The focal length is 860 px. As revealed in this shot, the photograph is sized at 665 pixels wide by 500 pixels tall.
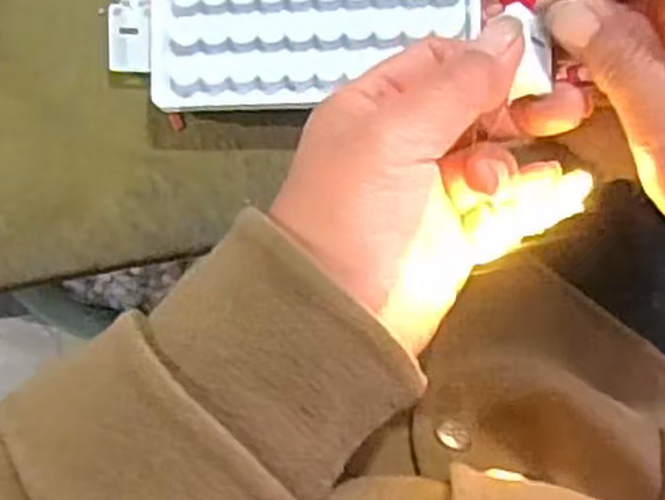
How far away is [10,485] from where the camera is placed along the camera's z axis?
242 millimetres

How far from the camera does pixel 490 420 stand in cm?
36.4

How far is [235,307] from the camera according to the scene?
0.239 m

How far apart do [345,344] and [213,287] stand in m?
0.041

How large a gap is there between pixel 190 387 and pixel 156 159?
148 millimetres

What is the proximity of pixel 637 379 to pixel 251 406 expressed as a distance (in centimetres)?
29.7

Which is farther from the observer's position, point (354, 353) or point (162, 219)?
point (162, 219)

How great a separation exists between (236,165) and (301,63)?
0.049 meters

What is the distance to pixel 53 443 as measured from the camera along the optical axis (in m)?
0.243

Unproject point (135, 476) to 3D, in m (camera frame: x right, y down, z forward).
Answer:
(-0.053, 0.061, 0.232)

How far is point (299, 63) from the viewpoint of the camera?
342 mm

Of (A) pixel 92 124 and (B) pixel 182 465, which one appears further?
(A) pixel 92 124

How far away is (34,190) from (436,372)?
0.190 metres

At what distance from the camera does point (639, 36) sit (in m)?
0.253

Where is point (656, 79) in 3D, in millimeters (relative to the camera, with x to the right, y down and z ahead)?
(93, -49, 248)

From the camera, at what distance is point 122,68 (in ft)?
1.168

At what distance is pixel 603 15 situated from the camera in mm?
258

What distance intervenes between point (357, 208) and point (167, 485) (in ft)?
0.299

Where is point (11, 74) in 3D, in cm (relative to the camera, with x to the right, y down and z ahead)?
(-13.5, -7.4, 36.4)

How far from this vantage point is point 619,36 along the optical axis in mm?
256

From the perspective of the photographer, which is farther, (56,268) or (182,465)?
(56,268)
